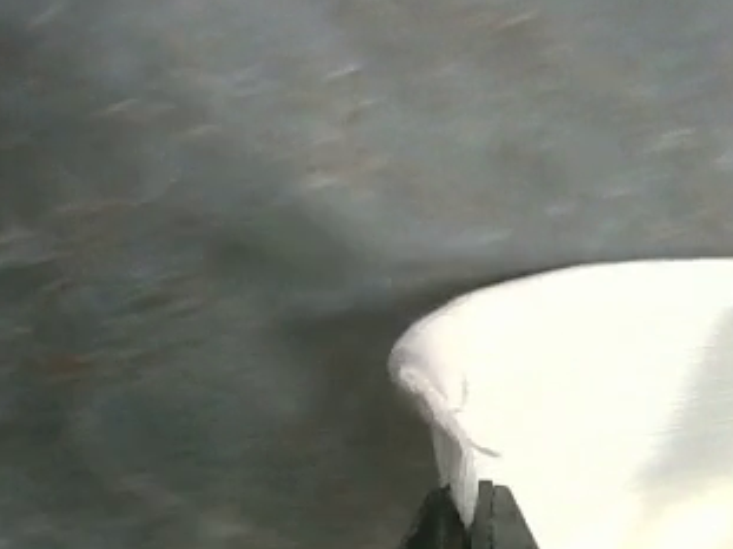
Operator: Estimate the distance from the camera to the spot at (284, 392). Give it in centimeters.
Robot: 16.4 cm
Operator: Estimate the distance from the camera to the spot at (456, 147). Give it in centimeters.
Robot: 18.6 cm
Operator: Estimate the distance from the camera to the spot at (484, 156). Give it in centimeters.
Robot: 19.1 cm
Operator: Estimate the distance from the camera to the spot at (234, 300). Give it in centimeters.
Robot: 15.7 cm
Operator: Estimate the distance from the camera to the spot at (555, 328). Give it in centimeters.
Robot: 20.8 cm
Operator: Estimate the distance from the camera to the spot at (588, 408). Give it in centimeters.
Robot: 21.3 cm
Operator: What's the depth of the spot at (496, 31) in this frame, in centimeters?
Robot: 19.1 cm
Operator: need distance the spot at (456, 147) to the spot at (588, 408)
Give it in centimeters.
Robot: 7.1 cm
